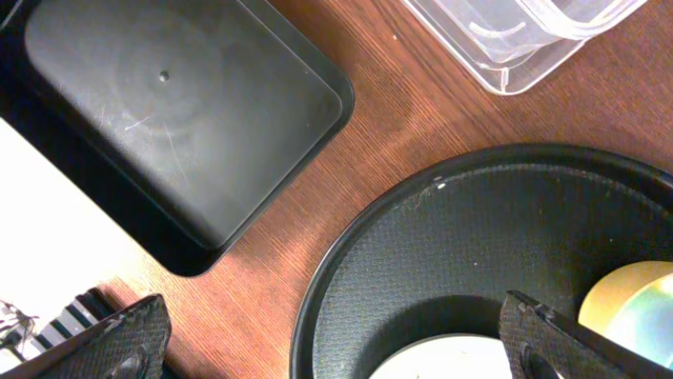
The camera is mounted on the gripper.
What's the range from the camera to the point at (52, 16) in m? Reply in plain English. -> 0.271 m from the camera.
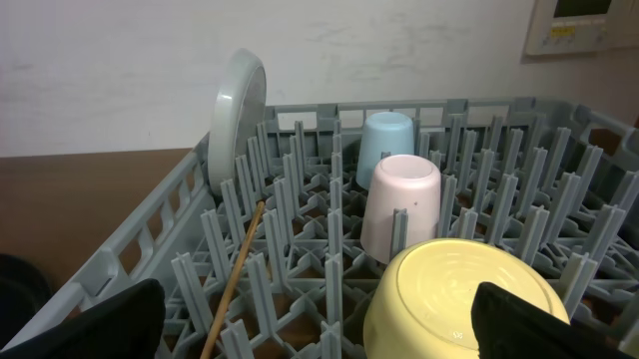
What's the range from the camera to the point at (636, 176) in m? Reply in plain English. -> 0.325 m from the camera.
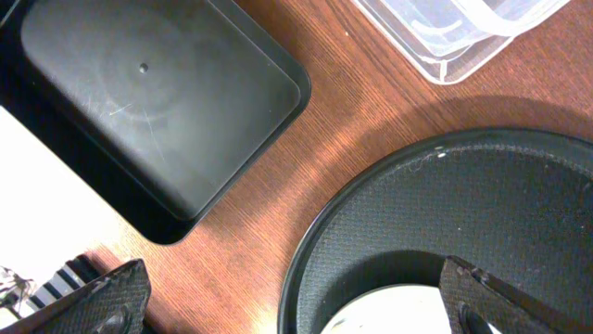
What's the range from the camera to the point at (30, 178) in m? Reply in plain English. -> 0.293 m from the camera.
